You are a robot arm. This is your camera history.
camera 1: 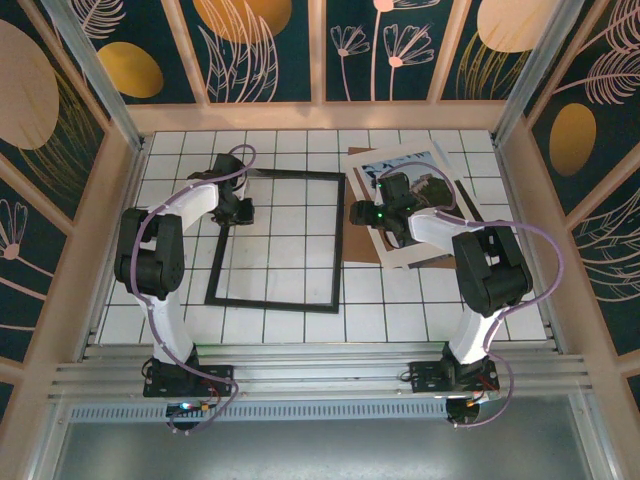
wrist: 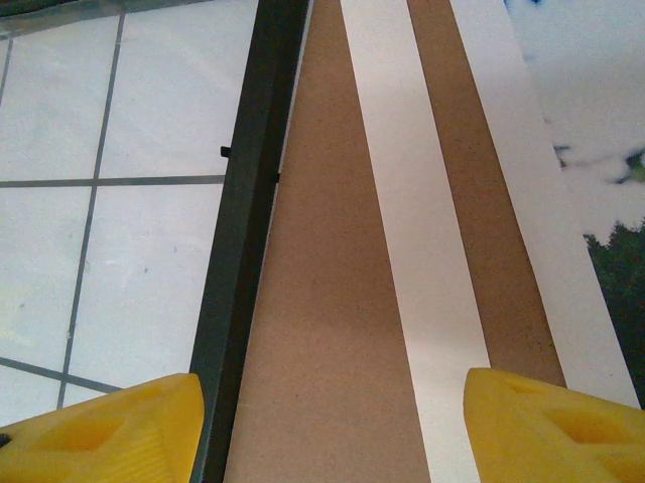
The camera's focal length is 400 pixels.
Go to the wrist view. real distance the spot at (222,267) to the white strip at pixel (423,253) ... 3.0 inches
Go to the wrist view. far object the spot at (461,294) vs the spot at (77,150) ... The spot at (77,150)
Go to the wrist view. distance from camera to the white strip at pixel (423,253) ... 5.4 inches
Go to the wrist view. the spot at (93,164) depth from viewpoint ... 8.2 inches
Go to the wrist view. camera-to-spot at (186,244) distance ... 7.0 inches
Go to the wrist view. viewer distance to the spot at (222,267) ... 6.2 inches
